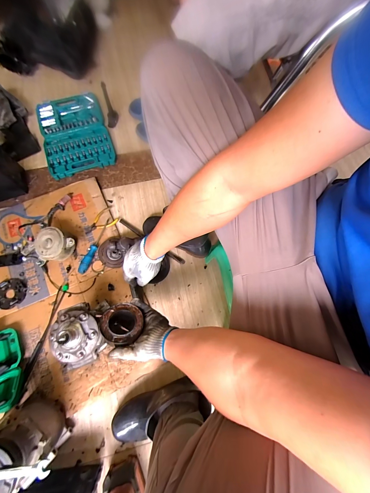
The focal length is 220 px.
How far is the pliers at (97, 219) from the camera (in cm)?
76.4
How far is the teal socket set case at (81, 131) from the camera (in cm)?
89.2
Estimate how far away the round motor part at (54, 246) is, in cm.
69.8
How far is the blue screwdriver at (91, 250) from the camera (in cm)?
73.1
